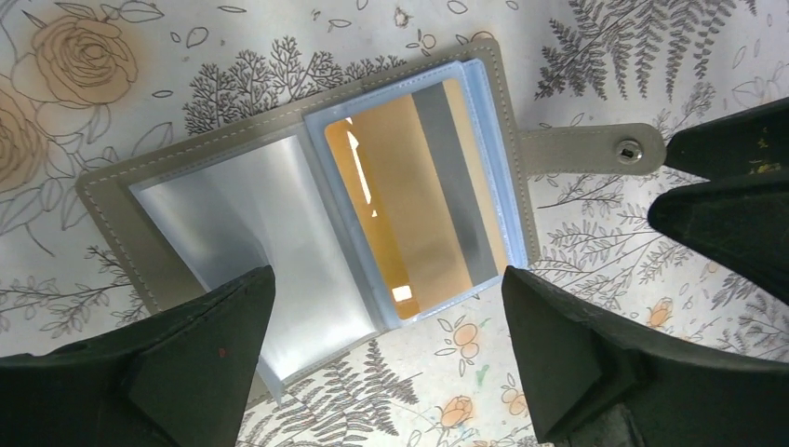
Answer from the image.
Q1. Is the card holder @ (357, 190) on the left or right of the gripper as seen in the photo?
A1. Left.

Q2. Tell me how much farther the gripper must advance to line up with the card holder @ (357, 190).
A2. 2.5 cm.

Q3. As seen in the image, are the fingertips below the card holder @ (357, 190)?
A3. Yes.

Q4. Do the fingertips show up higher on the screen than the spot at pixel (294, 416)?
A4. Yes.

